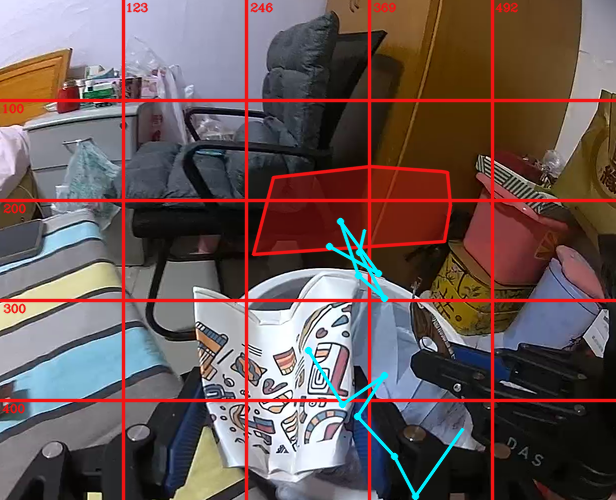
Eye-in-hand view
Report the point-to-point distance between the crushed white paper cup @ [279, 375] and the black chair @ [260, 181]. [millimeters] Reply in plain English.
They're about 522 millimeters apart.
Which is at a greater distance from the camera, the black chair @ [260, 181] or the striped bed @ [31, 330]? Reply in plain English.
The black chair, it's more distant.
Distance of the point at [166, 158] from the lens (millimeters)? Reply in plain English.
That's 681 millimeters.
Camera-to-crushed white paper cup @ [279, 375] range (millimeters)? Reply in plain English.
That's 109 millimeters.
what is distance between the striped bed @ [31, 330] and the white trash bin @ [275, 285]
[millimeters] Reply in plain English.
Close to 233 millimeters.
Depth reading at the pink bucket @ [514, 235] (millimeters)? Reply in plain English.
Roughly 574 millimeters from the viewpoint.
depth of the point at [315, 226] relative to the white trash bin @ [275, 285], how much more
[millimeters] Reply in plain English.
By about 411 millimeters.
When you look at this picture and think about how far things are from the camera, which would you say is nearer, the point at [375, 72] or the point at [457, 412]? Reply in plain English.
The point at [457, 412] is closest.
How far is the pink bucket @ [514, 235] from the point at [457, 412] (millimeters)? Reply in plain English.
About 506 millimeters, straight-line.
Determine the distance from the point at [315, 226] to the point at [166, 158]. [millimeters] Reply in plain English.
I'd say 402 millimeters.
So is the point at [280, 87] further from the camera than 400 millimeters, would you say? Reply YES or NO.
YES
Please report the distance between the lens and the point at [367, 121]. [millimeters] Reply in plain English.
698 millimeters, roughly.
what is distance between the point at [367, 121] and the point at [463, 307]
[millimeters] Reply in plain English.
approx 510 millimeters
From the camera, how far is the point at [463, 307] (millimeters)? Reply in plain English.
Estimated at 690 millimeters.
